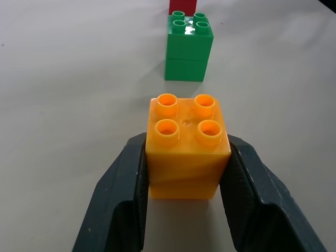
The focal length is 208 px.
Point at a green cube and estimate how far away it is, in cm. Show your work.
Pixel: (189, 47)
Edges: (168, 34), (213, 37)
Span in the image = sqrt((213 - 168)^2 + (37 - 34)^2) = 45 px
Physical span ≈ 3.1 cm
Distance from the camera = focal length * physical span / span in the image = 208 * 3.1 / 45 = 14.3 cm
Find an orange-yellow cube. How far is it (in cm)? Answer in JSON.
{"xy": [187, 147], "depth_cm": 7.5}
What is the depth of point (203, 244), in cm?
7.9
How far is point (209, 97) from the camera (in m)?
0.088
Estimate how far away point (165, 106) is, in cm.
8.3
